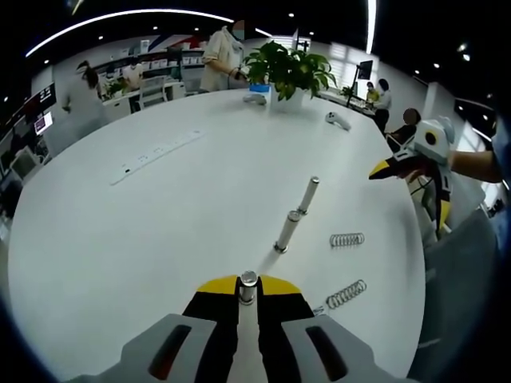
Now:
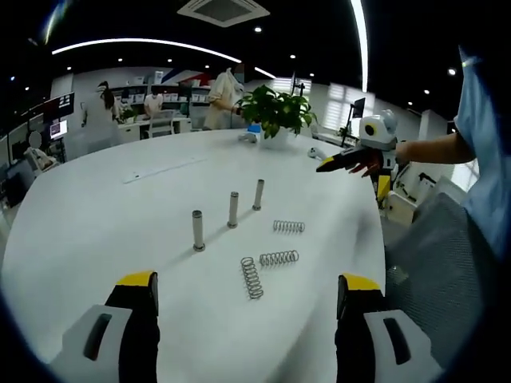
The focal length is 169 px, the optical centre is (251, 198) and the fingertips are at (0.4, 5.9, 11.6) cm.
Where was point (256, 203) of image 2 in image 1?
[303, 205]
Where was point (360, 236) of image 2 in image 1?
[409, 242]
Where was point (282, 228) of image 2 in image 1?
[340, 243]
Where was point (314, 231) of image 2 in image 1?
[373, 241]
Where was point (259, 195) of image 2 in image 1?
[310, 197]
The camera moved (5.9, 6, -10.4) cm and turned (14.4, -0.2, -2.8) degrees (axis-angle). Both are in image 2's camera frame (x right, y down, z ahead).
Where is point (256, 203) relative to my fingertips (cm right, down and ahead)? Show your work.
Same point in image 1: (303, 205)
Lens distortion: small
With the camera's turn undone = (303, 205) rotated by (-14.4, 0.2, 2.8) degrees = (305, 252)
Disparity in x = 305 − 256 = 49 px
Pixels from centre = 305 − 251 = 54 px
Depth = (focal length × move right − pixels from centre × move ahead) / disparity = (169 × 5.9 − 54 × (-10.4)) / 49 = (997.1 − (-561.6)) / 49 = 1558.7 / 49 = 31.8 cm
Right of the camera = (x − centre x) × depth / focal length = (256 − 251) × 31.8 / 169 = 0.9 cm
Down from the camera = (y − centre y) × depth / focal length = (203 − 198) × 31.8 / 169 = 0.9 cm
Offset = (right, down, depth) − fingertips = (0.9, 0.9, 31.8) − (0.4, 5.9, 11.6) = (0.5, -5.0, 20.2) cm
Is that point where the fingertips would close? no
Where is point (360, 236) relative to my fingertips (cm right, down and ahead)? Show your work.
Same point in image 1: (409, 242)
Lens distortion: too large to triangulate
Estimated depth ≈ 27.5 cm
Right of the camera ≈ 21.4 cm
Down from the camera ≈ 7.5 cm
Offset = (right, down, depth) − fingertips = (21.4, 7.5, 27.5) − (0.4, 5.9, 11.6) = (21.0, 1.6, 15.9) cm
Is that point where the fingertips would close? no
